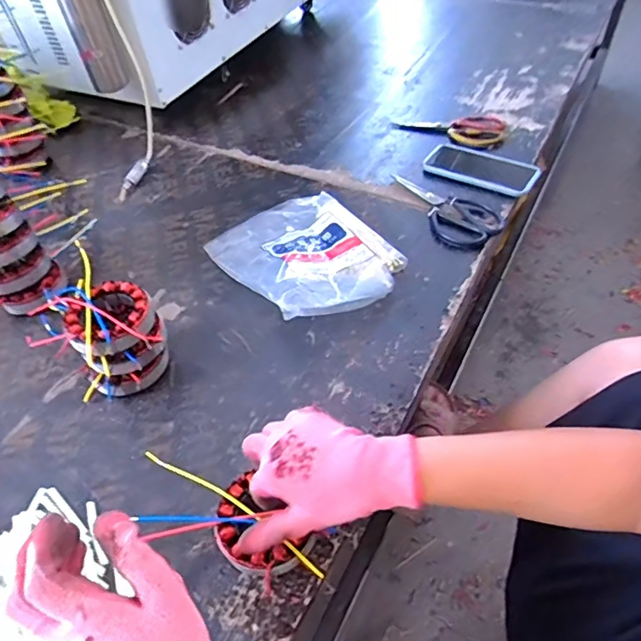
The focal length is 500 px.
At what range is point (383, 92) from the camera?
1.005 metres

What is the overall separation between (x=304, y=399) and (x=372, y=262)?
0.682 feet

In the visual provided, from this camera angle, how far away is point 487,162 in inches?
31.32

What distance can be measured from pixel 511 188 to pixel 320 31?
0.789m

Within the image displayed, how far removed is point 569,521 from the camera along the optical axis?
36.0 centimetres

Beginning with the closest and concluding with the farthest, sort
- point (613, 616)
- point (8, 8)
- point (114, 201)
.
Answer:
point (613, 616) < point (114, 201) < point (8, 8)

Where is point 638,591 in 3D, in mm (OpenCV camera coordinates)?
(290, 247, 454)

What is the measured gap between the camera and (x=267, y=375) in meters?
0.555

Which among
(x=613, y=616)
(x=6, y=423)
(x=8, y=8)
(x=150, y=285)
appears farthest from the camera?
(x=8, y=8)

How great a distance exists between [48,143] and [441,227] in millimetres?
745

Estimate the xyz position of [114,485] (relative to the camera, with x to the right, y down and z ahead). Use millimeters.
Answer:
(-198, 158, 478)

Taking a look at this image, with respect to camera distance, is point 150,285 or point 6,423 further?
point 150,285

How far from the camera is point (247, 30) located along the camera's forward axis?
1.032 metres

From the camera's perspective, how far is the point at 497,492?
1.168 feet

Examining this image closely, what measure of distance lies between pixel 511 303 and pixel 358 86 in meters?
0.665

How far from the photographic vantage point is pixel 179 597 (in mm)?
304

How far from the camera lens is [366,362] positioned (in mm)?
559

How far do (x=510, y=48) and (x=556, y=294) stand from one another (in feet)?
1.995

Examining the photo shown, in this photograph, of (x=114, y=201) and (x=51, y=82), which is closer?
(x=114, y=201)

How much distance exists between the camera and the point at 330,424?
391mm

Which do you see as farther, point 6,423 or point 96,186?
point 96,186

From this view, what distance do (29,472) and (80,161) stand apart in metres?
0.608

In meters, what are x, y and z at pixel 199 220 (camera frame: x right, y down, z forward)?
(-0.182, -0.152, 0.753)
